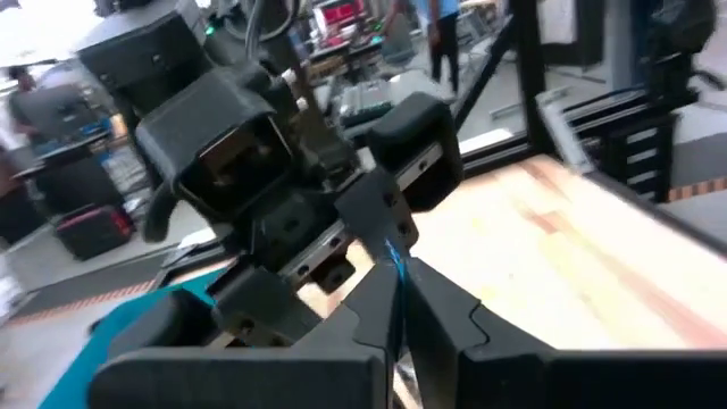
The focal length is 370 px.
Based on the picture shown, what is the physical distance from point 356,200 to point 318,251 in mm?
34

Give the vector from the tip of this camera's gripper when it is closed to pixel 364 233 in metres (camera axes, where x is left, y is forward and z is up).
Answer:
(0.011, 0.051, 0.008)

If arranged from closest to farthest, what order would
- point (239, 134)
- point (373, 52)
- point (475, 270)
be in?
point (239, 134), point (475, 270), point (373, 52)

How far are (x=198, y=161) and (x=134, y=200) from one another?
4611mm

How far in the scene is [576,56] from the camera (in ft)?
11.168

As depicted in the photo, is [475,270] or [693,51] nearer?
[475,270]

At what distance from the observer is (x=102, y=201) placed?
3.670 m

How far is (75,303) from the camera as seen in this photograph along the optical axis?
2784mm

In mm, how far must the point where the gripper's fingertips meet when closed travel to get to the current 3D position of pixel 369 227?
53

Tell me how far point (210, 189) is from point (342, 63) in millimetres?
3432

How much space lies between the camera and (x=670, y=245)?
0.382 metres

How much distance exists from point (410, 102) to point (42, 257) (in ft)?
17.654

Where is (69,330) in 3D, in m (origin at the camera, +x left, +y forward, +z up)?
(1.997, 2.448, -0.820)

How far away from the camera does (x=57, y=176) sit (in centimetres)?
350.6

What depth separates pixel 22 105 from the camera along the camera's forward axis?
134.58 inches

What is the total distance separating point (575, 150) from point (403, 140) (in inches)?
19.92

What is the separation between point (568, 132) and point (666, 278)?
0.982 feet

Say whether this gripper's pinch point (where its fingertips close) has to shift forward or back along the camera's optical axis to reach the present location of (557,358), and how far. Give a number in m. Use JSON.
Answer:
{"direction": "back", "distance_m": 0.075}

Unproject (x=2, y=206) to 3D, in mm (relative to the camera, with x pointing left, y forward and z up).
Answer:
(4278, 4287, 22)

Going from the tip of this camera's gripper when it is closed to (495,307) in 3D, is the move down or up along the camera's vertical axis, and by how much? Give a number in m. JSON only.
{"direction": "down", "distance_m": 0.086}

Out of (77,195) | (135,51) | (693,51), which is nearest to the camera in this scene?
(135,51)

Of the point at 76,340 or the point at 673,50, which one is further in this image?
the point at 76,340

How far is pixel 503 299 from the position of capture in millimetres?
395

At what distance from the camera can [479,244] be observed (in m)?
0.490

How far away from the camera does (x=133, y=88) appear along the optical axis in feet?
0.558

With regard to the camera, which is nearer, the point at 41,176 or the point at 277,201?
the point at 277,201

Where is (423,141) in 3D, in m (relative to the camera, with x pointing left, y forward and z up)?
(-0.029, 0.189, 0.034)
